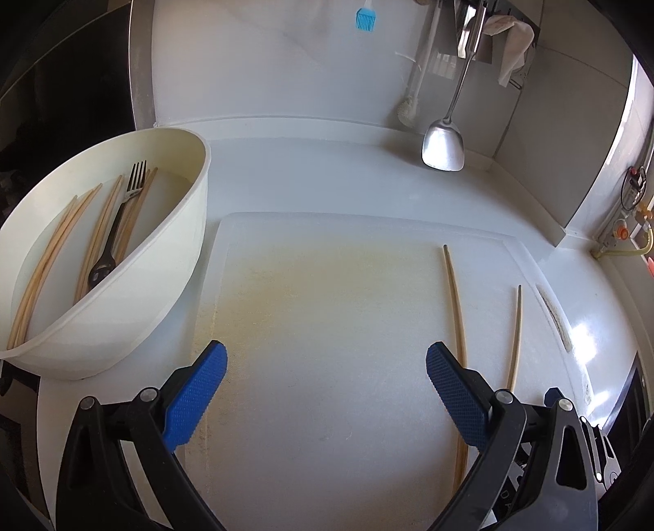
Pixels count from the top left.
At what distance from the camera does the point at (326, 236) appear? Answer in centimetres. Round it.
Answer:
22
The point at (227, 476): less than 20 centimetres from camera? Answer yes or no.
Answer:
yes
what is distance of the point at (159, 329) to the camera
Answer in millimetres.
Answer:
147
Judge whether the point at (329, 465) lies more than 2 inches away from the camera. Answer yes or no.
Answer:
yes
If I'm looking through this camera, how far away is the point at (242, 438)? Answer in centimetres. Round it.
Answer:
11
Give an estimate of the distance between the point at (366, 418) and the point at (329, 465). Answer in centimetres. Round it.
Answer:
4
